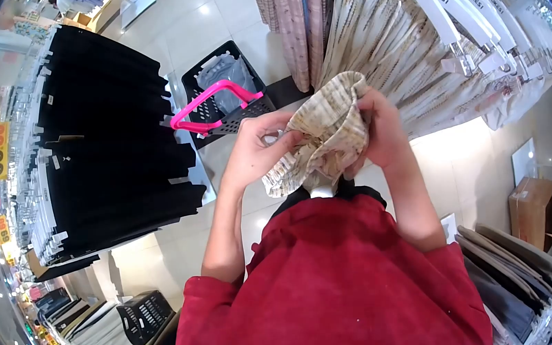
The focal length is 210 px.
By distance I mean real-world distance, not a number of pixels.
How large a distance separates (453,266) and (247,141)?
34.4 centimetres

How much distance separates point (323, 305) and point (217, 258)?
0.615 feet

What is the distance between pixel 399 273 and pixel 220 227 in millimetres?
275

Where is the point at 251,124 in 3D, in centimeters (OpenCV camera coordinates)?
(-3.1, -6.1, 26.4)

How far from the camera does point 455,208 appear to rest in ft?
4.018

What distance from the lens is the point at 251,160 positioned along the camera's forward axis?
0.270 meters

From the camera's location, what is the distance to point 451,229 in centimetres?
117.1

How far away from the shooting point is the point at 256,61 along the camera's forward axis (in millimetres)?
1425

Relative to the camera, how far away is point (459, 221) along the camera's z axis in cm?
119.4

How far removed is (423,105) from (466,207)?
4.990 ft

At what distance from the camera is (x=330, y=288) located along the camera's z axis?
242 mm

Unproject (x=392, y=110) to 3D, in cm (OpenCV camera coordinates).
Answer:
(13.6, -7.3, 21.2)

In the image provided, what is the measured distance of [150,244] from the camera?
1.688 meters

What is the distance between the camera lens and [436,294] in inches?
6.86

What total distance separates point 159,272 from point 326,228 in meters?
2.089

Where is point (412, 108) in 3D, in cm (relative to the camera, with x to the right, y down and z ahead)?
(35.3, -16.5, 44.6)

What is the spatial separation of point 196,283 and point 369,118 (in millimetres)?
357

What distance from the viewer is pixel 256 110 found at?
1.039m
